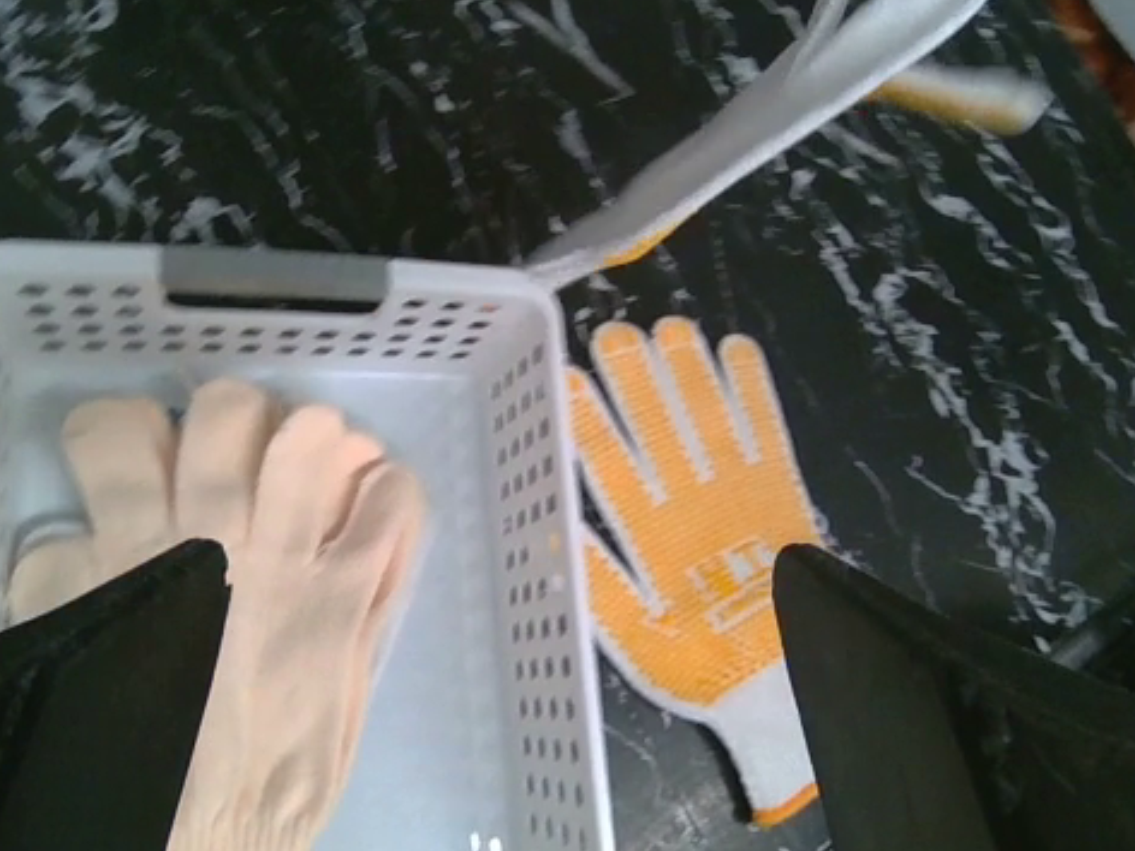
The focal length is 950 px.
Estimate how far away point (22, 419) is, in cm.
36.7
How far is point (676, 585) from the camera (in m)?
0.433
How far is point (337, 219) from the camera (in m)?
0.434
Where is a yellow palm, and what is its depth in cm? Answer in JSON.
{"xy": [811, 90], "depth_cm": 28.1}
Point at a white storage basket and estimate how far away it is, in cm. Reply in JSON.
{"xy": [523, 585], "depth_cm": 37.9}
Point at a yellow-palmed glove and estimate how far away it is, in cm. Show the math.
Position in the image: (691, 486)
Opposite edges: (680, 318), (722, 744)
Span in the image = √((722 - 680)² + (744 - 318)²) = 428 px
Actual span ≈ 20.3 cm
Depth = focal length · actual span / span in the image = 950 · 20.3 / 428 = 45.1 cm
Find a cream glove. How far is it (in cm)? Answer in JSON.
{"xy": [270, 631], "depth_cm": 35.0}
